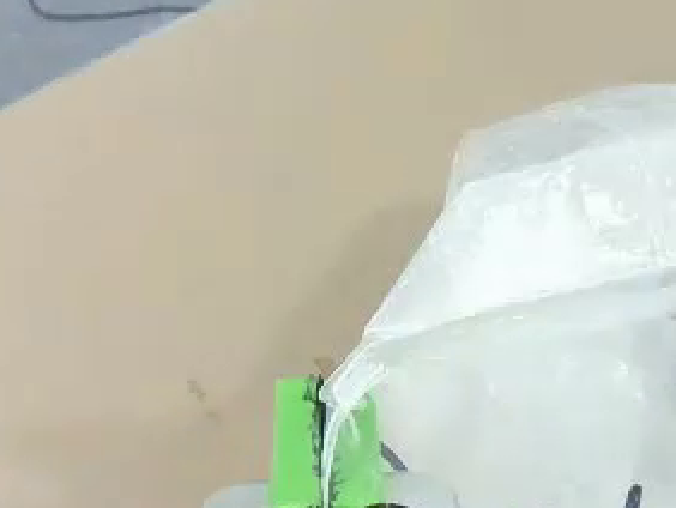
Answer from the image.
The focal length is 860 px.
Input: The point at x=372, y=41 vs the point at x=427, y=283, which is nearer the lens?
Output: The closer one is the point at x=427, y=283.
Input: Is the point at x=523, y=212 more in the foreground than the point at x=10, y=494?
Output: Yes.
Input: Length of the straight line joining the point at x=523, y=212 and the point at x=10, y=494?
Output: ~30cm
